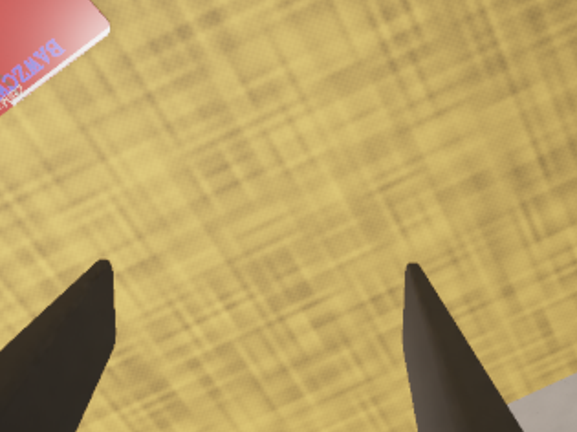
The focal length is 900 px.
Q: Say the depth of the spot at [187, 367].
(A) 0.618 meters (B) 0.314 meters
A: (B) 0.314 meters
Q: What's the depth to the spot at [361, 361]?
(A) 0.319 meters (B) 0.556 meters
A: (A) 0.319 meters
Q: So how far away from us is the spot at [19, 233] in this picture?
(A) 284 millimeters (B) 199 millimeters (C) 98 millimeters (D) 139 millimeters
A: (A) 284 millimeters
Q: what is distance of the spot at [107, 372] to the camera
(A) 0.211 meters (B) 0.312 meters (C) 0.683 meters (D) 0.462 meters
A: (B) 0.312 meters
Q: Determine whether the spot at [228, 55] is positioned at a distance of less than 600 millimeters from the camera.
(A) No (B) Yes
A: (B) Yes
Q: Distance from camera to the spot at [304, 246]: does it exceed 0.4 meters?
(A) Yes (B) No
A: (B) No
